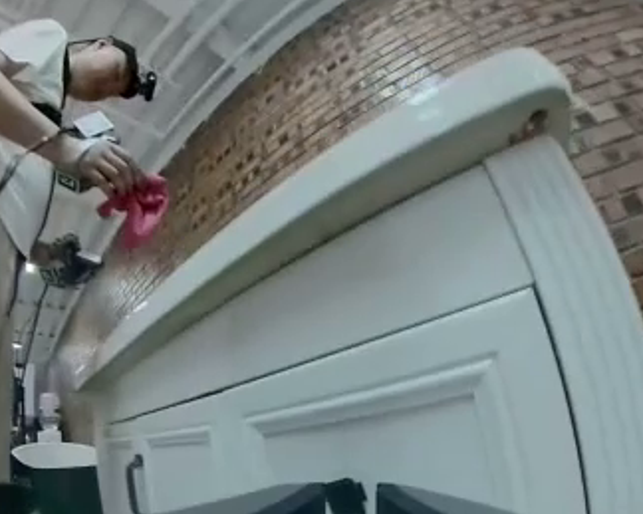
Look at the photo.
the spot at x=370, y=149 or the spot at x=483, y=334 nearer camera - The spot at x=483, y=334
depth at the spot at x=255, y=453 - 229 millimeters
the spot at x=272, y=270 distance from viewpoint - 272 millimeters
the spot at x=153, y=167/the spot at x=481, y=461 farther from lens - The spot at x=153, y=167
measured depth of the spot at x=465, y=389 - 148 millimeters
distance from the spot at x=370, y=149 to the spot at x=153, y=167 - 2685 millimeters
